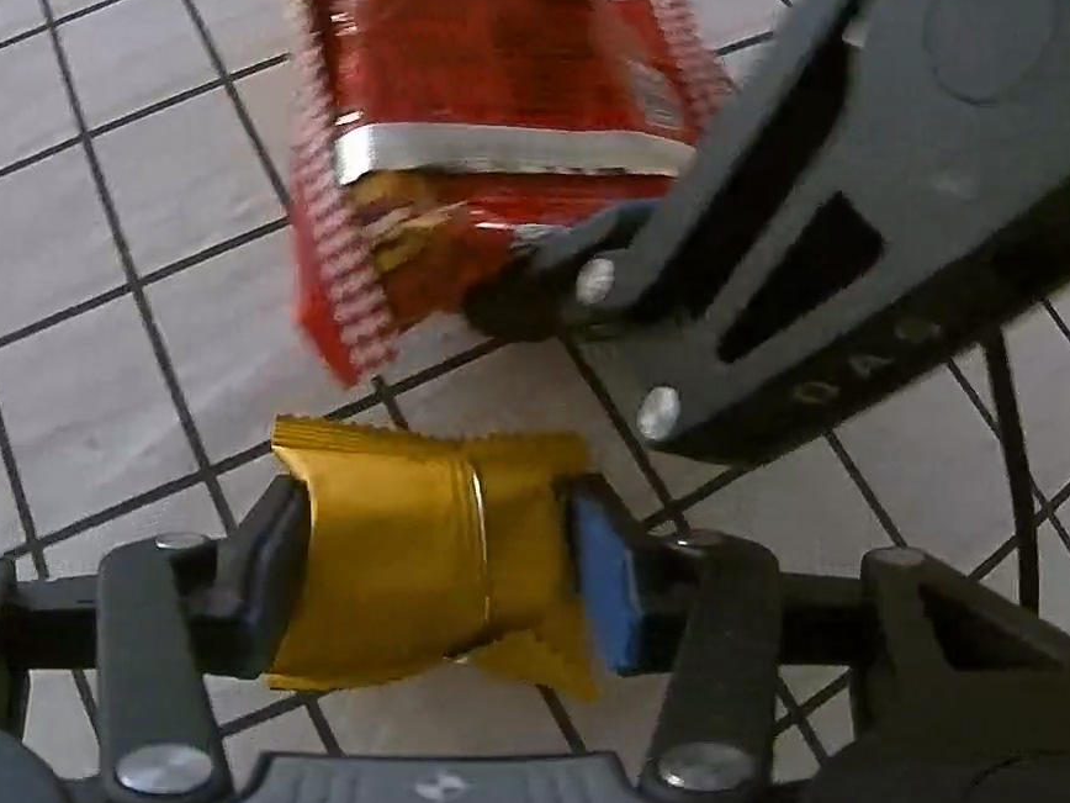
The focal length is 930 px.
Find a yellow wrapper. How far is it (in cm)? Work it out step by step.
Location: (436, 543)
Opposite edges: (430, 666), (437, 440)
Size in pixels = √((437 - 430)² + (666 - 440)²) = 226 px
Real size ≈ 3.5 cm
Depth = focal length · real size / size in pixels = 930 · 3.5 / 226 = 14.4 cm
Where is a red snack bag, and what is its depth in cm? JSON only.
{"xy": [464, 114], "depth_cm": 16.4}
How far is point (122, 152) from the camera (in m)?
0.21
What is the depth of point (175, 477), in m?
0.17
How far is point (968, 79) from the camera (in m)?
0.08
